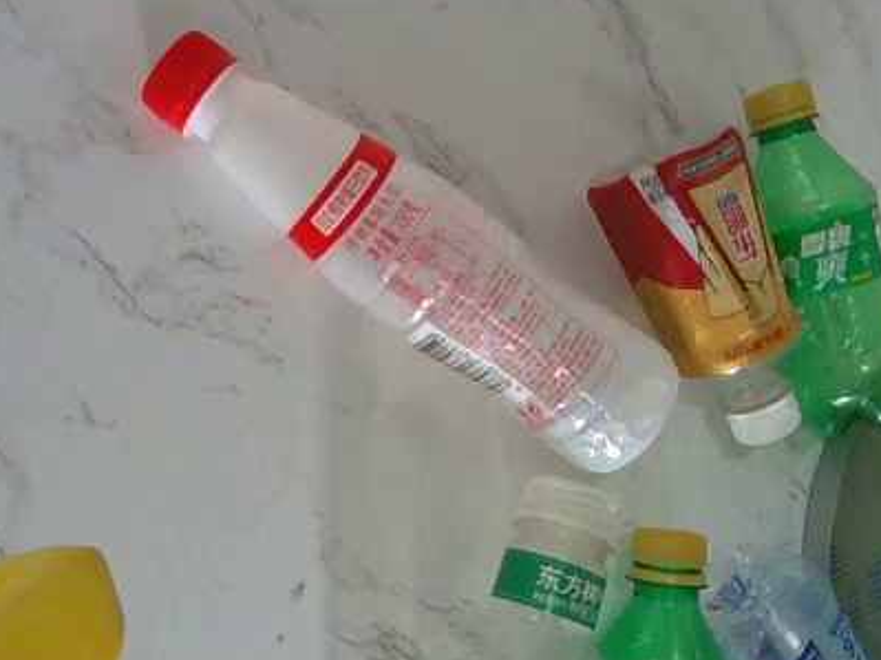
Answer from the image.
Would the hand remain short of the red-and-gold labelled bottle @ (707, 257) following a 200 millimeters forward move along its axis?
yes
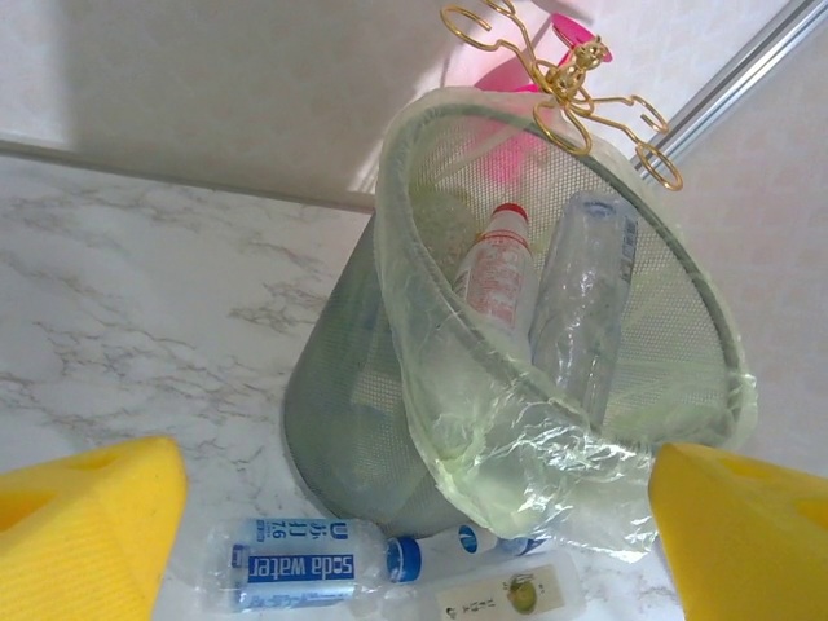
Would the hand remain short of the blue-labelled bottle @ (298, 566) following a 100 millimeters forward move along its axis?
yes
